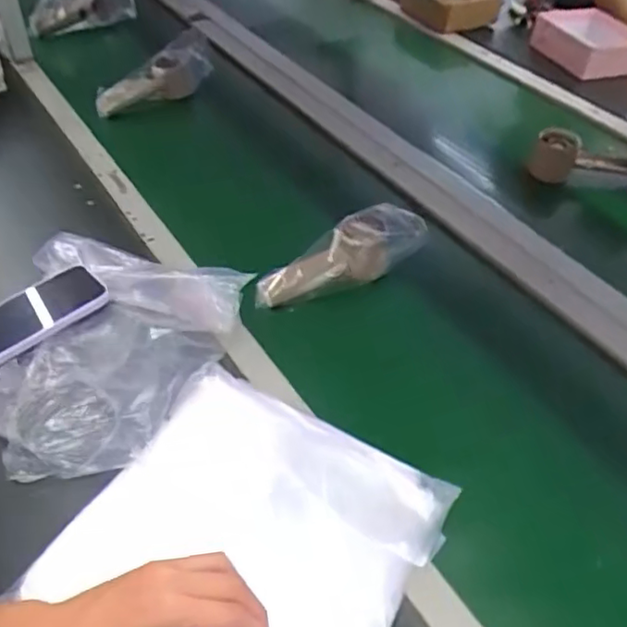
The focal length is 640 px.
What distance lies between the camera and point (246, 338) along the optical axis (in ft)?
2.086

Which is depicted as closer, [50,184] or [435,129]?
[50,184]

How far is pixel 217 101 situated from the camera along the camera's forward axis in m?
0.947

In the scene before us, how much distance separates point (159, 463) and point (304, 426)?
0.408 feet

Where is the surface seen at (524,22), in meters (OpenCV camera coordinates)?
(0.420, -0.579, 1.271)

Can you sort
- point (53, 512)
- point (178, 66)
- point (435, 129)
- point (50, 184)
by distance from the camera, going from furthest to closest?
point (435, 129), point (178, 66), point (50, 184), point (53, 512)

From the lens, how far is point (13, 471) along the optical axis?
54.2 cm

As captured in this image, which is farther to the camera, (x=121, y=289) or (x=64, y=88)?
(x=64, y=88)

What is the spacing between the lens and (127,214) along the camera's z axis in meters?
0.791

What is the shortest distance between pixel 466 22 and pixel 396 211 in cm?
74.8

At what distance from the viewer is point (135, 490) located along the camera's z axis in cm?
52.3

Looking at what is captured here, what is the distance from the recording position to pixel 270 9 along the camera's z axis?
119.4cm

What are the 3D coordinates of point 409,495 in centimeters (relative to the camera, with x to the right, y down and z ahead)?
(7.6, 14.5, 51.0)

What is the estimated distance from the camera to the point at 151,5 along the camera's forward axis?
117.4 cm

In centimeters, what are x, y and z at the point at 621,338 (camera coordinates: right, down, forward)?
(34.6, 2.9, 71.7)

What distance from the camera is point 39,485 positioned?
1.779ft

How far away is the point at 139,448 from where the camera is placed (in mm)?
542

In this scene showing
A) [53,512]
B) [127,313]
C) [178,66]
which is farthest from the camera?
[178,66]

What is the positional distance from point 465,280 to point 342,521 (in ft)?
1.116

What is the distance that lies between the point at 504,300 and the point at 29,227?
1.981 feet

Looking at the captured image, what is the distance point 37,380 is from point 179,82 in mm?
531

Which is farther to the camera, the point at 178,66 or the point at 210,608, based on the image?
the point at 178,66

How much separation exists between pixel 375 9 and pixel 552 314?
75.8cm
